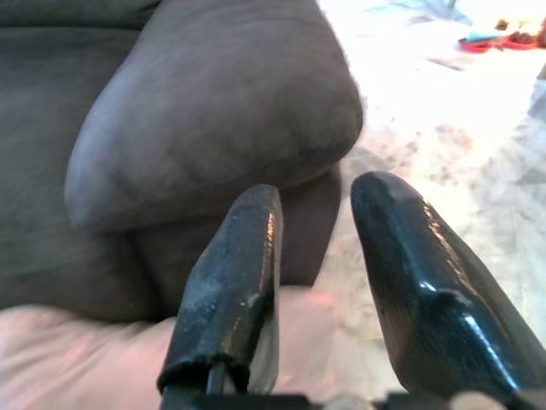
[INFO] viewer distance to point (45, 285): 36.9 cm
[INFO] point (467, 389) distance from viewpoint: 6.1 cm
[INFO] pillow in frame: True
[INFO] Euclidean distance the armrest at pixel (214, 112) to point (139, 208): 10.3 cm
